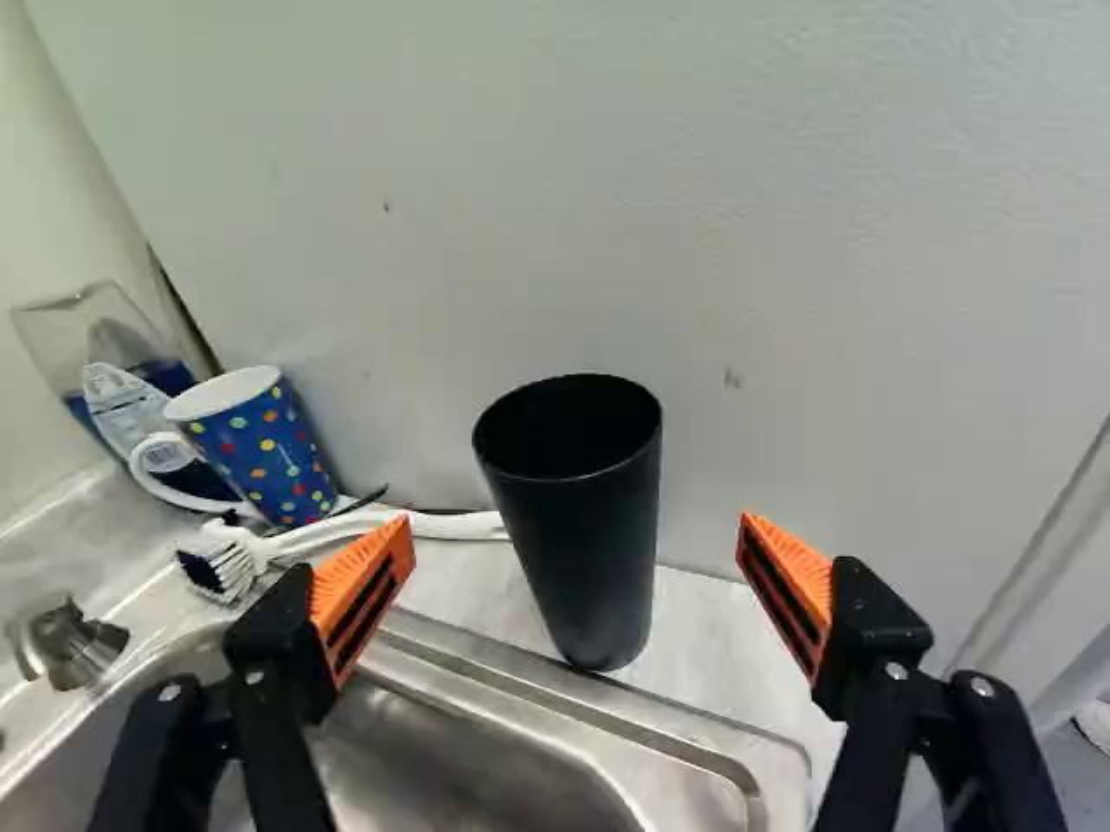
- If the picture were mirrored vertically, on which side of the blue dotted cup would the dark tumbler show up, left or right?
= right
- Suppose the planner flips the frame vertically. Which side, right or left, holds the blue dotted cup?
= left
